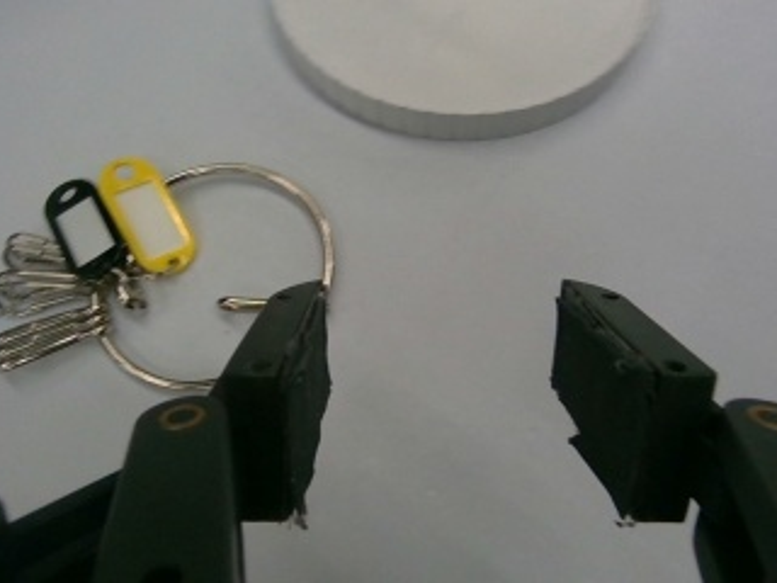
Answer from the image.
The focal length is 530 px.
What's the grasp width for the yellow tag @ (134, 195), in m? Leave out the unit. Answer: 0.021
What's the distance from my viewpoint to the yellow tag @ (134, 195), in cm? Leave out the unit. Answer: 19.5
